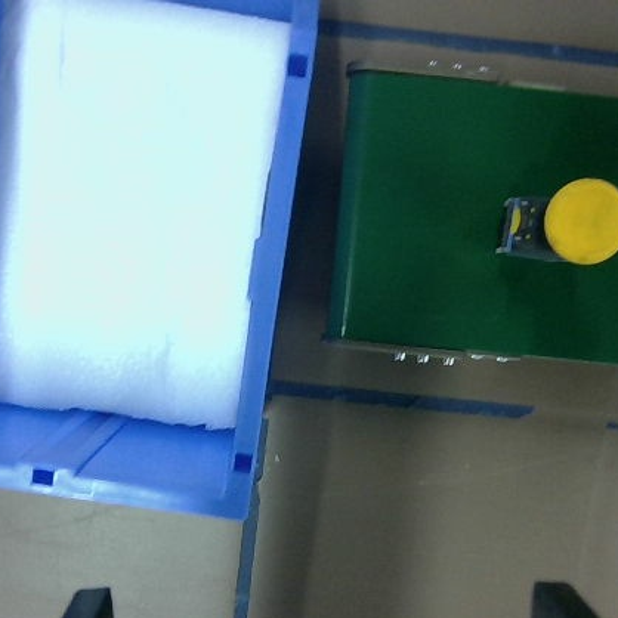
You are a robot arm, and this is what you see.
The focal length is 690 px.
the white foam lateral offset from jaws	left 91 millimetres
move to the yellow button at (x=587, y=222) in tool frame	right 132 millimetres, up 101 millimetres, forward 163 millimetres
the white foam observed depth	413 millimetres
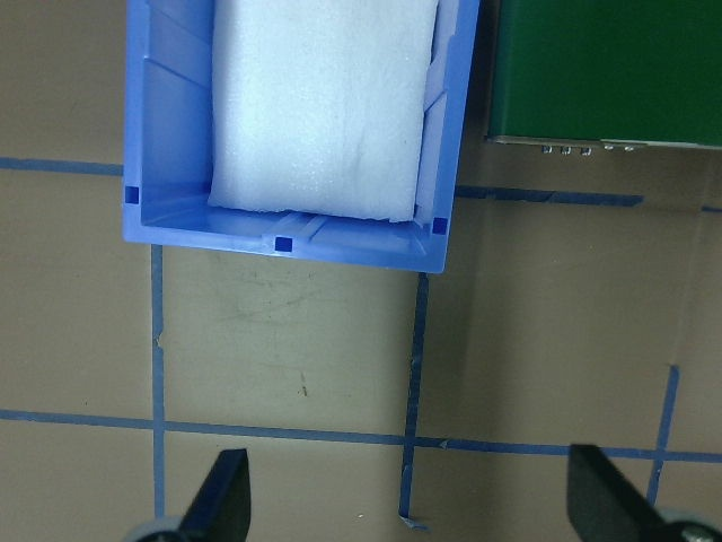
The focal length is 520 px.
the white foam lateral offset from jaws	left 49 millimetres
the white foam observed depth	402 millimetres
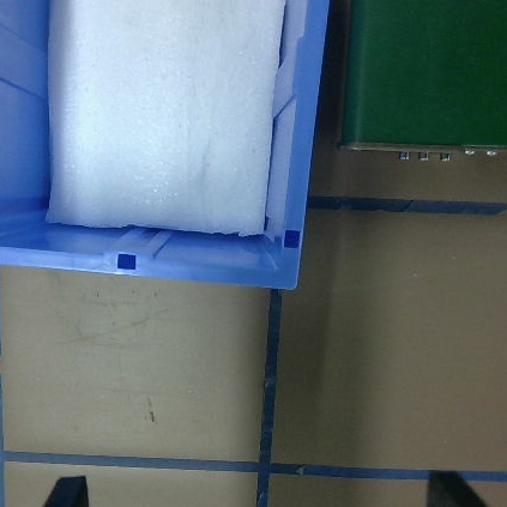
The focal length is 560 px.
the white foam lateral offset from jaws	left 50 millimetres
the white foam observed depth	404 millimetres
